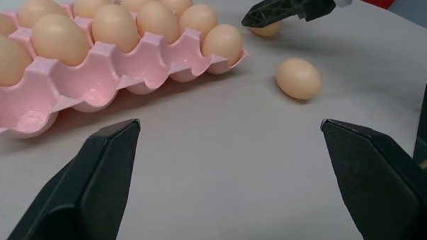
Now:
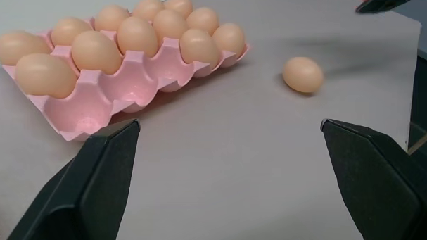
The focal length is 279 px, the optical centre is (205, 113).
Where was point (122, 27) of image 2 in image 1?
[98, 15]
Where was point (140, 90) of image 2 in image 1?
[104, 88]
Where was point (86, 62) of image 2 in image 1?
[46, 49]
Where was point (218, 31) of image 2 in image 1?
[212, 31]
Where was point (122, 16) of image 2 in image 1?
[103, 3]
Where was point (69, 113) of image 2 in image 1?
[15, 105]
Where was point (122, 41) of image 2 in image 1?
[96, 30]
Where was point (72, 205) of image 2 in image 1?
on the gripper
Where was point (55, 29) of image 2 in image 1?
[22, 9]
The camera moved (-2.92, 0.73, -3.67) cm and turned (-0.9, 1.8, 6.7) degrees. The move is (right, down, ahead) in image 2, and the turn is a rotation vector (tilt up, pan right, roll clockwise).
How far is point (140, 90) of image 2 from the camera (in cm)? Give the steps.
In image 1: (104, 88)
Lens distortion: small
Without the rotation = (104, 88) rotated by (0.9, -1.8, -6.7) degrees = (91, 96)
Parallax in x = 91 - 140 = -49 px
Pixels from centre = 91 - 205 = -114 px
Depth = (focal length · move right - pixels from centre · move ahead) / parallax = (279 · (-2.92) - (-114) · (-3.67)) / (-49) = (-814.68 - 418.38) / (-49) = -1233.06 / (-49) = 25.2 cm
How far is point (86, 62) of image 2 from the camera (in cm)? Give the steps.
In image 1: (46, 49)
Lens distortion: small
Without the rotation = (46, 49) rotated by (0.9, -1.8, -6.7) degrees = (27, 63)
Parallax in x = 27 - 86 = -59 px
Pixels from centre = 27 - 205 = -178 px
Depth = (focal length · move right - pixels from centre · move ahead) / parallax = (279 · (-2.92) - (-178) · (-3.67)) / (-59) = (-814.68 - 653.26) / (-59) = -1467.94 / (-59) = 24.9 cm
